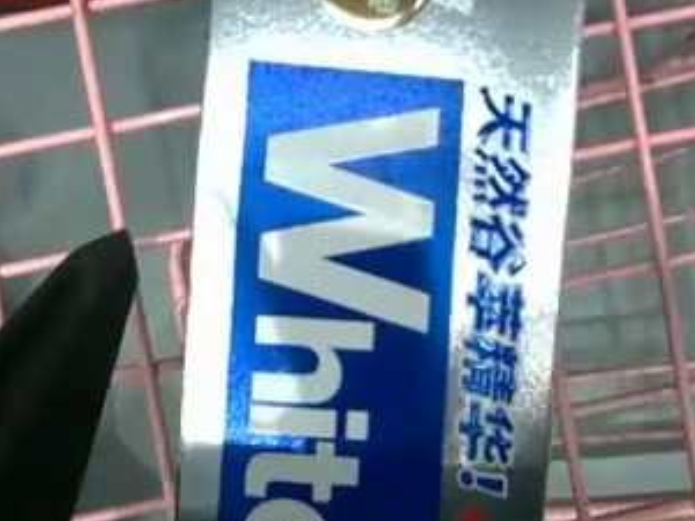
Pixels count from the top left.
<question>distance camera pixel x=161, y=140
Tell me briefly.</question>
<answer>Somewhere near 30.6 inches.</answer>
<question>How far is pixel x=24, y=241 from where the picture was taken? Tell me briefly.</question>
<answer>Around 30.6 inches.</answer>
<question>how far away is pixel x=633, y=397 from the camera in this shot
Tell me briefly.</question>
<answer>Around 29.6 inches.</answer>
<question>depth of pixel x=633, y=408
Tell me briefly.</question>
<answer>I'd say 29.5 inches.</answer>
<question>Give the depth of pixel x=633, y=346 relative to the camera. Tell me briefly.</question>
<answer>30.0 inches, roughly.</answer>
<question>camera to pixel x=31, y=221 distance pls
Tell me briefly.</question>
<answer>Its depth is about 30.7 inches.</answer>
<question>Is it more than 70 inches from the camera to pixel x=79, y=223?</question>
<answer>no</answer>
